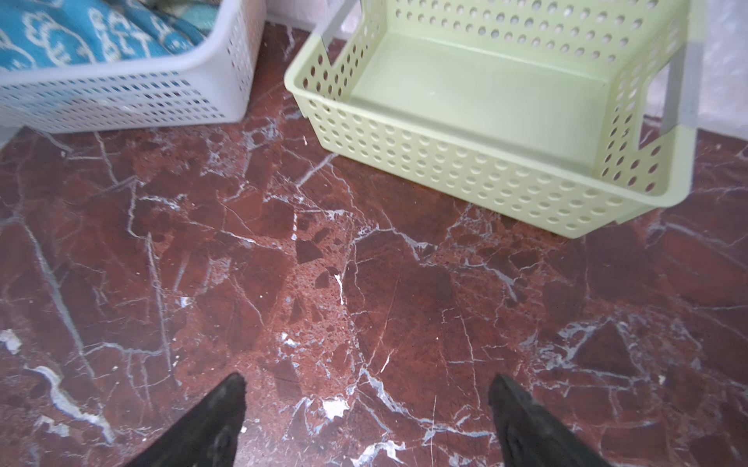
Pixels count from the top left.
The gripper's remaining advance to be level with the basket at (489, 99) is 26 cm.
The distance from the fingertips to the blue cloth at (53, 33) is 42 cm.
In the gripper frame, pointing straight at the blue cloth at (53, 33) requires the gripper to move up.
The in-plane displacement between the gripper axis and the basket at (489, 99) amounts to 14 cm right and 8 cm up.
